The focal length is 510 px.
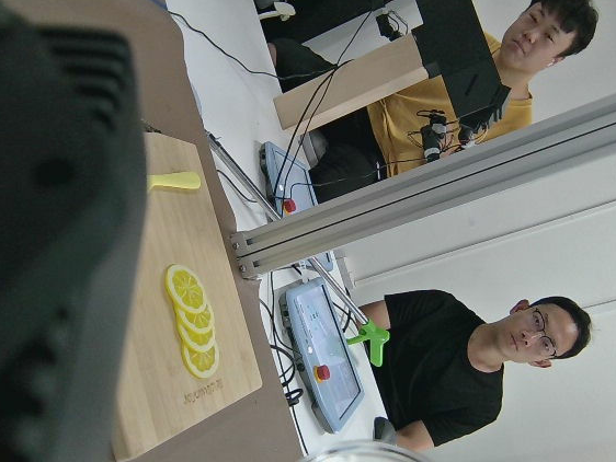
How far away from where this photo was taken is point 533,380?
235.9 cm

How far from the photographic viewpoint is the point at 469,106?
118.7 centimetres

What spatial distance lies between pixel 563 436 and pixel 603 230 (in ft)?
3.185

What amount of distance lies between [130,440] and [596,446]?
2.495 metres

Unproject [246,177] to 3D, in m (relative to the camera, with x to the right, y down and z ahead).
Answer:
(-0.119, -0.102, 0.979)

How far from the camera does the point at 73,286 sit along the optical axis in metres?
0.084

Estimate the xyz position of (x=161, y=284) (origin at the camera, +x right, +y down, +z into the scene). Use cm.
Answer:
(-15.1, 5.5, 52.6)

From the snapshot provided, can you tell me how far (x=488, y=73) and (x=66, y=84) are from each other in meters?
1.218

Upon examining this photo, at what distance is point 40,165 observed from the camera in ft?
0.273

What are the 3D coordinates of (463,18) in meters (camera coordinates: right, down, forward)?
(0.362, -0.498, 1.188)

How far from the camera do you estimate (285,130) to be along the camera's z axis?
54.07 inches

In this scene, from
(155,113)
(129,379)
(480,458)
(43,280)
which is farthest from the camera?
(480,458)

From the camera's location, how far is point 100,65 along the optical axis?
99mm

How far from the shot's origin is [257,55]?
1.375 metres

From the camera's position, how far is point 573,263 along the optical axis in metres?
2.281

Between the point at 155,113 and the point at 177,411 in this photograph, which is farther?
the point at 155,113

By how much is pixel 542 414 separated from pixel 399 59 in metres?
1.903

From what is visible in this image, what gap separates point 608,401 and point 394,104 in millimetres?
1688

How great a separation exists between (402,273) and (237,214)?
171.3cm

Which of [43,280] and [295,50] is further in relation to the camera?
[295,50]

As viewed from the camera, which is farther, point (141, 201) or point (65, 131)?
point (141, 201)

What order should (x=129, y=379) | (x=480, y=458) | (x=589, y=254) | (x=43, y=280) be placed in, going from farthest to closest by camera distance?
(x=480, y=458) > (x=589, y=254) > (x=129, y=379) > (x=43, y=280)

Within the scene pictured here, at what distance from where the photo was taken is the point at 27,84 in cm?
8.7
